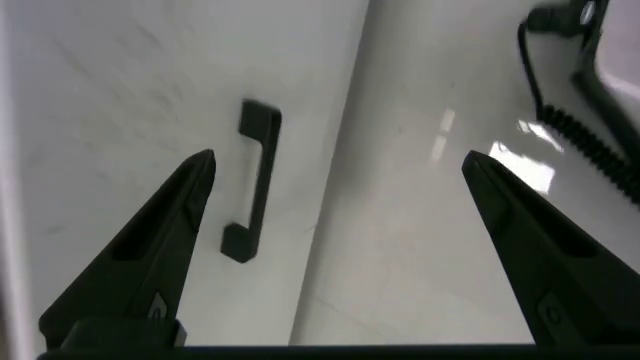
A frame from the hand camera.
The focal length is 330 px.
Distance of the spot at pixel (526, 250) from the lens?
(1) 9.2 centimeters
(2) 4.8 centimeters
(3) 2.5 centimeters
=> (1)
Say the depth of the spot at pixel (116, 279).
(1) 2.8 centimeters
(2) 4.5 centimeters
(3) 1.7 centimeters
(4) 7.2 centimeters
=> (4)
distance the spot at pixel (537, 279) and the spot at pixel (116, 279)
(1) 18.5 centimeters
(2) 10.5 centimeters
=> (2)
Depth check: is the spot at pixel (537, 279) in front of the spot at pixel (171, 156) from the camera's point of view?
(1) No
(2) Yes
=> (2)
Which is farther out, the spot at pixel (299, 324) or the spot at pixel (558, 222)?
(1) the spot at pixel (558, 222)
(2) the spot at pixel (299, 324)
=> (2)
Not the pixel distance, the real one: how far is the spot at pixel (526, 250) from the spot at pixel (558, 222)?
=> 1.1 centimeters
